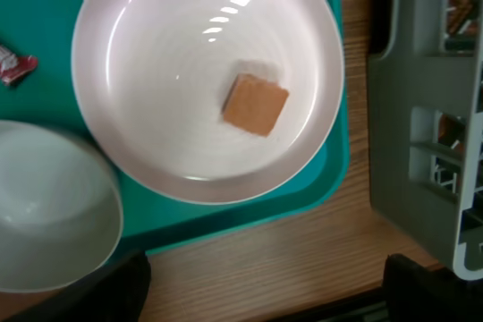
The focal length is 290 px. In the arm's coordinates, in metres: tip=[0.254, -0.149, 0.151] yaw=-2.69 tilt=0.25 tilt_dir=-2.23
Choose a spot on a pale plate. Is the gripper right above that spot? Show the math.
Pale plate: at (164, 50)
Where the gripper would land: (224, 141)
Gap right in the image ≈ -0.039 m
Gap up in the image ≈ 0.069 m
Image right, in the arm's axes = (cos(yaw), sin(yaw)) = (cos(-2.69), sin(-2.69)) = (-0.900, -0.436)
Image up, in the arm's axes = (-sin(yaw), cos(yaw)) = (0.436, -0.900)
Move = gap right × image right + gap up × image up = -0.039 × (-0.900, -0.436) + 0.069 × (0.436, -0.900) = (0.065, -0.045) m
New position = tip + move = (0.254, -0.149) + (0.065, -0.045) = (0.319, -0.194) m
Length of the move = √(0.065² + (-0.045)²) = 0.079 m
Lined up (within 0.02 m)? 0.079 ≥ 0.02, so no
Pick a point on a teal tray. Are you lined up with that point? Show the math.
Teal tray: at (30, 25)
Where the gripper would land: (224, 141)
Gap right in the image ≈ -0.119 m
Gap up in the image ≈ 0.082 m
Image right, in the arm's axes = (cos(yaw), sin(yaw)) = (cos(-2.69), sin(-2.69)) = (-0.900, -0.436)
Image up, in the arm's axes = (-sin(yaw), cos(yaw)) = (0.436, -0.900)
Move = gap right × image right + gap up × image up = -0.119 × (-0.900, -0.436) + 0.082 × (0.436, -0.900) = (0.143, -0.022) m
New position = tip + move = (0.254, -0.149) + (0.143, -0.022) = (0.397, -0.171) m
Length of the move = √(0.143² + (-0.022)²) = 0.145 m
Lined up (within 0.02 m)? 0.145 ≥ 0.02, so no
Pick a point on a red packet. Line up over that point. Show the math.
Red packet: at (11, 66)
Where the gripper would land: (224, 141)
Gap right in the image ≈ -0.131 m
Gap up in the image ≈ 0.058 m
Image right, in the arm's axes = (cos(yaw), sin(yaw)) = (cos(-2.69), sin(-2.69)) = (-0.900, -0.436)
Image up, in the arm's axes = (-sin(yaw), cos(yaw)) = (0.436, -0.900)
Move = gap right × image right + gap up × image up = -0.131 × (-0.900, -0.436) + 0.058 × (0.436, -0.900) = (0.143, 0.005) m
New position = tip + move = (0.254, -0.149) + (0.143, 0.005) = (0.397, -0.144) m
Length of the move = √(0.143² + 0.005²) = 0.143 m
Lined up before moving (within 0.02 m)? 0.143 ≥ 0.02, so no
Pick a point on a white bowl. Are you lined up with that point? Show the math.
White bowl: at (53, 217)
Where the gripper would land: (224, 141)
Gap right in the image ≈ -0.137 m
Gap up in the image ≈ -0.055 m
Image right, in the arm's axes = (cos(yaw), sin(yaw)) = (cos(-2.69), sin(-2.69)) = (-0.900, -0.436)
Image up, in the arm's axes = (-sin(yaw), cos(yaw)) = (0.436, -0.900)
Move = gap right × image right + gap up × image up = -0.137 × (-0.900, -0.436) + (-0.055) × (0.436, -0.900) = (0.099, 0.109) m
New position = tip + move = (0.254, -0.149) + (0.099, 0.109) = (0.353, -0.040) m
Length of the move = √(0.099² + 0.109²) = 0.147 m
Lined up (within 0.02 m)? 0.147 ≥ 0.02, so no
